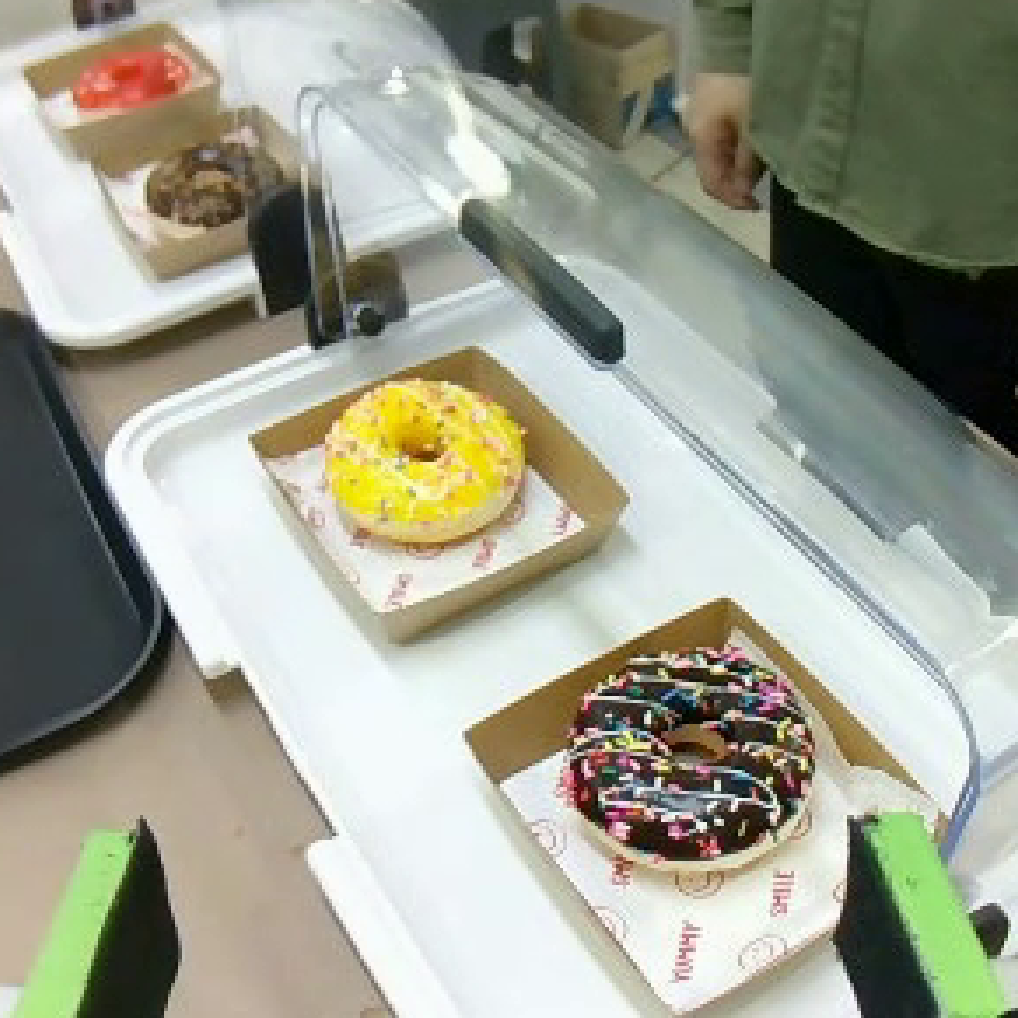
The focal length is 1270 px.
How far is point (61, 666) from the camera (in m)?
0.53
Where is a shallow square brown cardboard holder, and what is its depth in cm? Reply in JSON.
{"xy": [564, 460], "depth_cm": 59.5}
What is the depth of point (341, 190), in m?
0.64
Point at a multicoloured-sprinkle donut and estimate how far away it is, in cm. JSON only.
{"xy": [690, 764], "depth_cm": 45.1}
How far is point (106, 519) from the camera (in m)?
0.60
